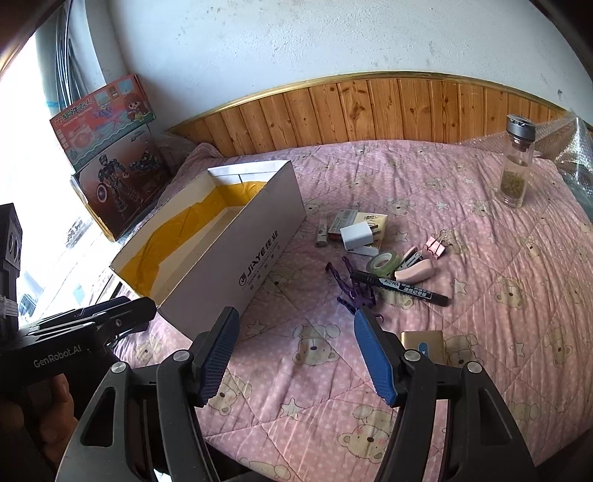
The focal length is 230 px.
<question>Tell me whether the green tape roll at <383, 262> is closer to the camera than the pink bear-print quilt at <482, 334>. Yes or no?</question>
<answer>No.</answer>
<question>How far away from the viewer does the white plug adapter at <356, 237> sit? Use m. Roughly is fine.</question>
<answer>0.31 m.</answer>
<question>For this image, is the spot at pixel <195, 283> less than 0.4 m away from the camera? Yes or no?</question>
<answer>Yes.</answer>
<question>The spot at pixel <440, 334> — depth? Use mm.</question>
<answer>179 mm.</answer>
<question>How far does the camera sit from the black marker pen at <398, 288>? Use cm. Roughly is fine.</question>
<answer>26 cm.</answer>
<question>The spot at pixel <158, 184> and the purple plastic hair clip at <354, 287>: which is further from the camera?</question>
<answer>The spot at pixel <158, 184>.</answer>
